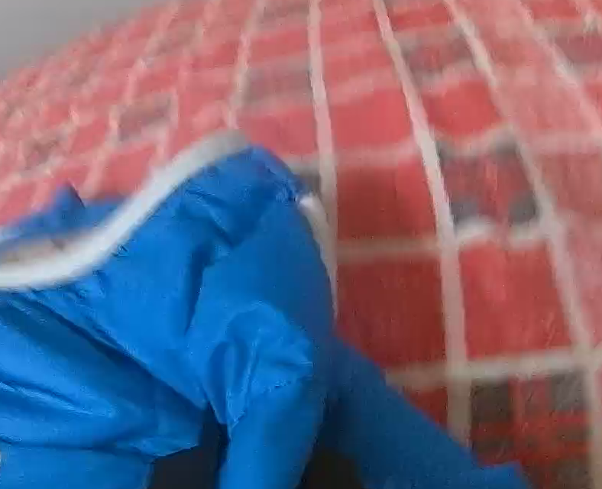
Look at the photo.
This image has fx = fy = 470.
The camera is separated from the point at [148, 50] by 35.1 cm.
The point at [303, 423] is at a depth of 8.8 cm.
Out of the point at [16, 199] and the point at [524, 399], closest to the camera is the point at [524, 399].
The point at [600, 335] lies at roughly 13.4 cm from the camera.
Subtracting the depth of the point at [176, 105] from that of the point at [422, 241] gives -10.5 cm.
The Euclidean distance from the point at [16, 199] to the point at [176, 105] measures 13.0 cm.
